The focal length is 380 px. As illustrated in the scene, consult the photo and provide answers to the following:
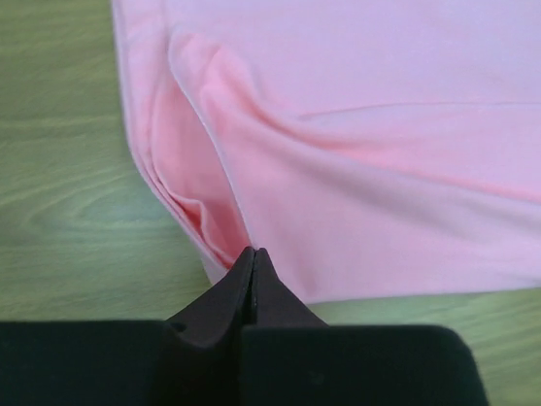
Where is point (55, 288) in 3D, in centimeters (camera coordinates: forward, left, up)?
(19.6, 11.2, -4.5)

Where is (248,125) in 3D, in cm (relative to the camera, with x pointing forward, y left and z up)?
(20.3, 1.2, 4.1)

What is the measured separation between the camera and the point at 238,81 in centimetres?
20.6

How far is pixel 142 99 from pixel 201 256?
0.09 meters

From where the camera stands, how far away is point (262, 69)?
8.24 inches

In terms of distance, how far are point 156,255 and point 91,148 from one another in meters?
0.07

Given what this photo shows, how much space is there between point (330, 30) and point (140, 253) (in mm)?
161

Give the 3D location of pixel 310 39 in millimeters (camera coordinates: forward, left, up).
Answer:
(212, -22, 91)

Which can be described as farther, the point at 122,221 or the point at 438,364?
the point at 122,221

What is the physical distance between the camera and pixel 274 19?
21.1 centimetres

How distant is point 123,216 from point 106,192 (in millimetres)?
15

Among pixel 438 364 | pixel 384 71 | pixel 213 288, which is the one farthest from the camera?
pixel 384 71

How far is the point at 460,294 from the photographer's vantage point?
21.9cm

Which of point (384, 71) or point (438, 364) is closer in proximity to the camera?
point (438, 364)

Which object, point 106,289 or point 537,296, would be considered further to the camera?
point 537,296

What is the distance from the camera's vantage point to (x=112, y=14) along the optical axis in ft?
0.66

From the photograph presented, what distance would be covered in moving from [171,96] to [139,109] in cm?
1.8

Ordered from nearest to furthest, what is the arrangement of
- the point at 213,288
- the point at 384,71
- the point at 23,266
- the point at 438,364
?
the point at 438,364 → the point at 213,288 → the point at 23,266 → the point at 384,71

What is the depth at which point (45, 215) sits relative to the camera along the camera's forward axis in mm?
196

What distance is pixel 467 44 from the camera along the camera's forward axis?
0.22 m

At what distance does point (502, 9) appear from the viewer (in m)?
0.23

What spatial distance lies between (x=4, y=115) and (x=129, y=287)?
0.362 feet

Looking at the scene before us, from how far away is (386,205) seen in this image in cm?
21.2
